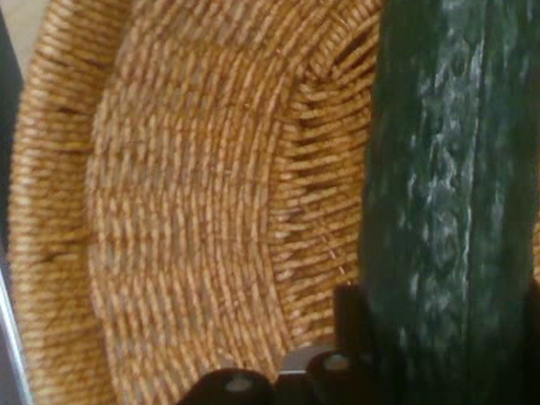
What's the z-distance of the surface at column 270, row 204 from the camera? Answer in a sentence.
Looking through the camera, the surface at column 270, row 204 is about 261 mm away.
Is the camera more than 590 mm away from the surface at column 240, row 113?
No.
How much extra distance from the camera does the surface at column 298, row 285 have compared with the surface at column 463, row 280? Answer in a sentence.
From the camera, the surface at column 298, row 285 is more distant than the surface at column 463, row 280 by 107 mm.
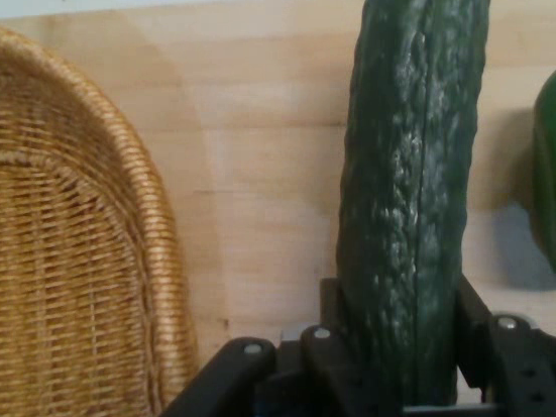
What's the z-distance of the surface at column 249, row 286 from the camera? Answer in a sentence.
Looking through the camera, the surface at column 249, row 286 is about 284 mm away.
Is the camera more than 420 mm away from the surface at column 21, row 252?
No.
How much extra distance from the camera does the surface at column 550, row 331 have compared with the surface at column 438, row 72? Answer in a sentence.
From the camera, the surface at column 550, row 331 is more distant than the surface at column 438, row 72 by 101 mm.
